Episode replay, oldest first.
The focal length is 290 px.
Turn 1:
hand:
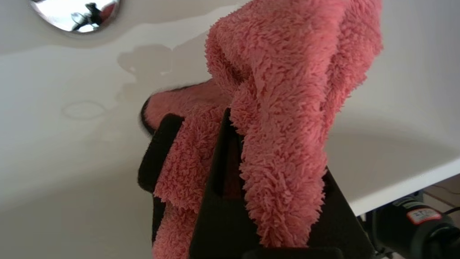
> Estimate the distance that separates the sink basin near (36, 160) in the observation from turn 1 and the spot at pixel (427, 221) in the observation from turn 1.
Roughly 464 mm
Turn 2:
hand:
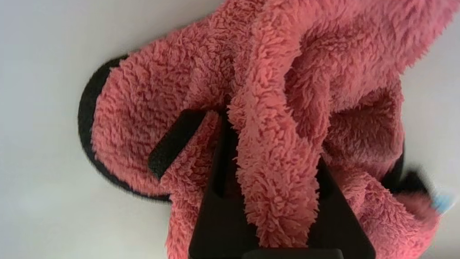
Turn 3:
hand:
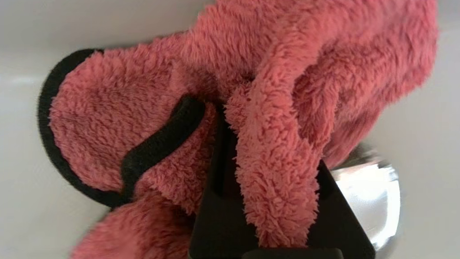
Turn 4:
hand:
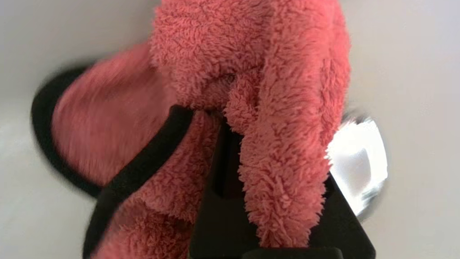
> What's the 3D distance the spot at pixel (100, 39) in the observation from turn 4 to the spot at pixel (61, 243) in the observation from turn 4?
Roughly 107 mm
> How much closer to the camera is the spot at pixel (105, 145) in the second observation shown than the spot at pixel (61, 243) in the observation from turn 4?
29 mm
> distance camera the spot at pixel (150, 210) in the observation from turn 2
Roughly 150 mm
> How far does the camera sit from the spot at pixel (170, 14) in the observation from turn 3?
Roughly 121 mm
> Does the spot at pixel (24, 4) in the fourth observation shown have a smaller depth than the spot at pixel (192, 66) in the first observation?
Yep
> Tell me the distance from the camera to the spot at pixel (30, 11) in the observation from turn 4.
Roughly 130 mm
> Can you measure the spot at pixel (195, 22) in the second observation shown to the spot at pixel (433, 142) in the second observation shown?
Roughly 117 mm
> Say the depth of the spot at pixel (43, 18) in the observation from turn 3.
Roughly 122 mm
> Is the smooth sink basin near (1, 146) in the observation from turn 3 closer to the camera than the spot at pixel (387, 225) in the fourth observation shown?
Yep
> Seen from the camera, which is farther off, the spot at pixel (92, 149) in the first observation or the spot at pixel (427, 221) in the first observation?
The spot at pixel (427, 221) in the first observation
